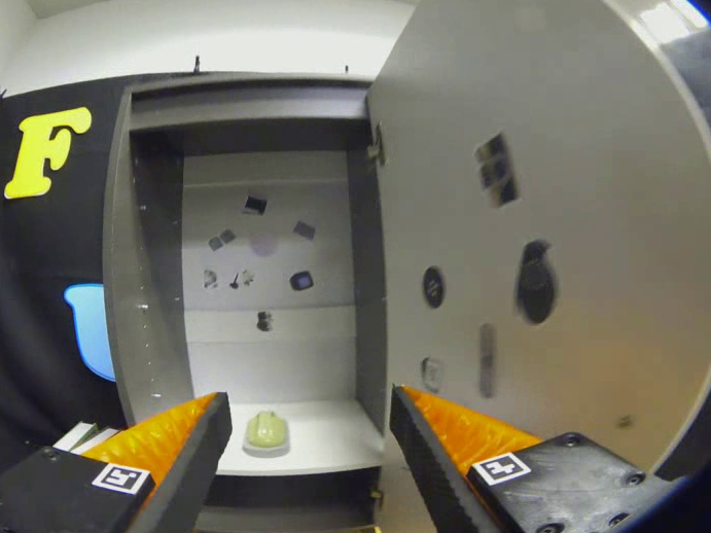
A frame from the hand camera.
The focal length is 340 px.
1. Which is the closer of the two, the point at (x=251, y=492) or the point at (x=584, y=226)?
The point at (x=584, y=226).
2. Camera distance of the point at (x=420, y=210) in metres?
0.318 m.
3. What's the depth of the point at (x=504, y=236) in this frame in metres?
0.203 m.
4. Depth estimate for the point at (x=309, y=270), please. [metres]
0.675 m.
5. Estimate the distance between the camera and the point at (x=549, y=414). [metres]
0.152 m.
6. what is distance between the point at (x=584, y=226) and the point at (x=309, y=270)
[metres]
0.576 m.
